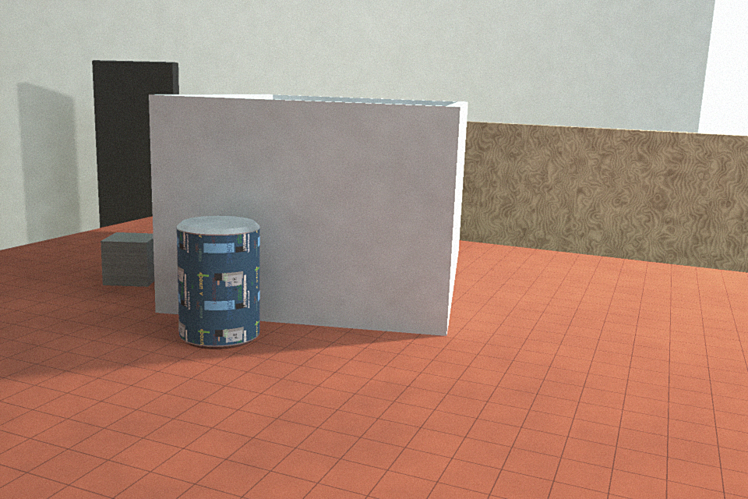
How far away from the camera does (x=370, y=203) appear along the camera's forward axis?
2.265 feet

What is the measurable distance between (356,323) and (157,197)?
235 millimetres

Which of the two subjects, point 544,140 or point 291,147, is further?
point 544,140

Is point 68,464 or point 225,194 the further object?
point 225,194

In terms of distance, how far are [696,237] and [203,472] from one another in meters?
0.980

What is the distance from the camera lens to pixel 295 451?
0.473 m

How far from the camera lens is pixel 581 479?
45.1 centimetres

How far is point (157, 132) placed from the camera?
706 millimetres

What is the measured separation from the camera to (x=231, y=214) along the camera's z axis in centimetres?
71.2

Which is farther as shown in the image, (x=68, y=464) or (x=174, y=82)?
(x=174, y=82)

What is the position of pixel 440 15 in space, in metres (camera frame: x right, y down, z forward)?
(0.411, -1.441, 4.461)

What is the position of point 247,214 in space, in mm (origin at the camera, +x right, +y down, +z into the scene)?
(-124, -34, 710)

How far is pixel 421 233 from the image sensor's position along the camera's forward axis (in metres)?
0.689

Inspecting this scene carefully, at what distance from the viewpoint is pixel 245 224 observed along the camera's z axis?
652mm

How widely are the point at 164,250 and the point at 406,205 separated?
25.1 cm

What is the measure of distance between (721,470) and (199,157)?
517 mm

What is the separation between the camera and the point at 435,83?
14.913 ft
